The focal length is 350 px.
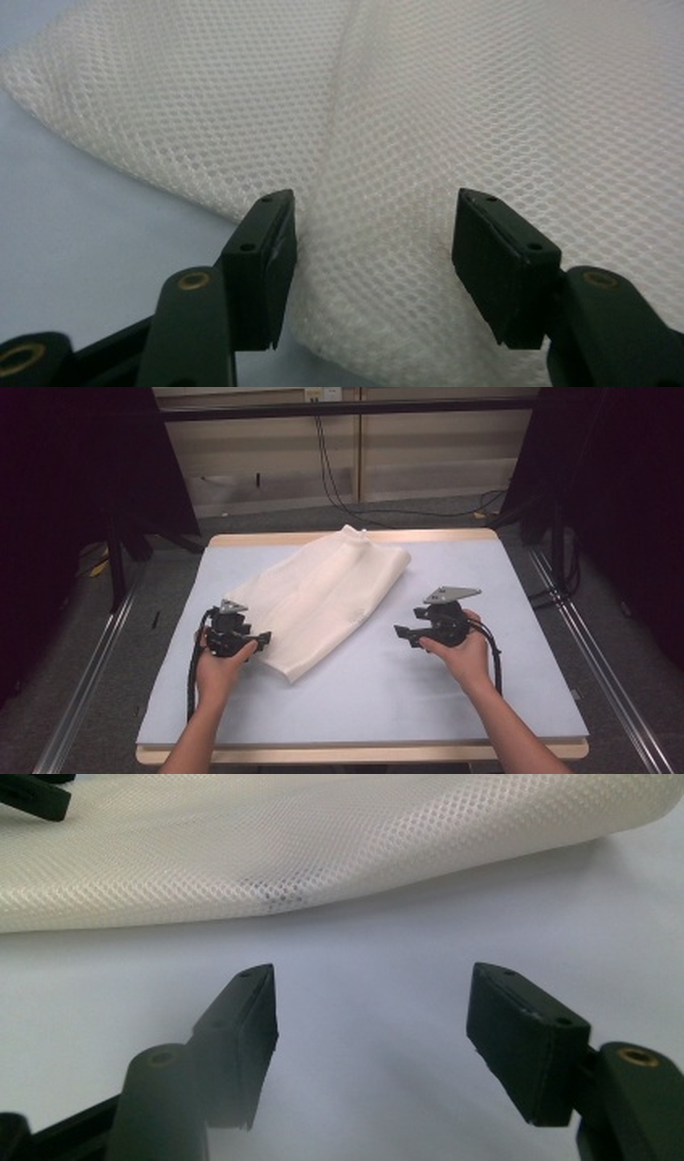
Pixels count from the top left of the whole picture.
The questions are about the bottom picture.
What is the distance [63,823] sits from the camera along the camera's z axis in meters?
0.258

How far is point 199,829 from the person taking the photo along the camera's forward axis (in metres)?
0.234

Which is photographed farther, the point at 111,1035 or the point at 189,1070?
the point at 111,1035

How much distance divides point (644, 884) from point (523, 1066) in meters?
0.179

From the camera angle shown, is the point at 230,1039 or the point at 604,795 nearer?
the point at 230,1039

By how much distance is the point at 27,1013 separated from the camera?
0.567 ft

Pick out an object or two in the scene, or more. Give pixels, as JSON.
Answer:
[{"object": "mesh cloth", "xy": [323, 847]}]

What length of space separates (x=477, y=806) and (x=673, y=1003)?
0.390 ft

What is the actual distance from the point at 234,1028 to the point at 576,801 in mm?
174

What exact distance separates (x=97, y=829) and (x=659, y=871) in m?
0.355

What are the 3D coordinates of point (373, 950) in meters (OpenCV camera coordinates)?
(0.016, -0.008, 0.176)

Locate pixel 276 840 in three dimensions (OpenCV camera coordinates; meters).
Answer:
(-0.040, -0.077, 0.215)

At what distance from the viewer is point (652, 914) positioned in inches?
6.90

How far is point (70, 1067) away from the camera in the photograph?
0.154 meters

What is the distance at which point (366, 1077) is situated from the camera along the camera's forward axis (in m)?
0.141

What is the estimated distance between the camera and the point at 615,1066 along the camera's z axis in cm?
6.1

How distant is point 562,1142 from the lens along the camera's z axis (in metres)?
0.122
